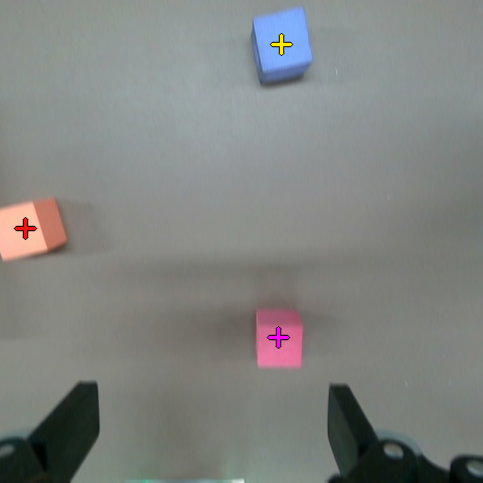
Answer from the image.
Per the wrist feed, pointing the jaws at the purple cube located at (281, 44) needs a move up.
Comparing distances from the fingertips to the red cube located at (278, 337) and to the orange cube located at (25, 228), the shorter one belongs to the red cube.
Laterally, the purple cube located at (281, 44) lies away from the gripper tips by 6 cm to the right.
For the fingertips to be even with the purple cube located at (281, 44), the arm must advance 30 cm.
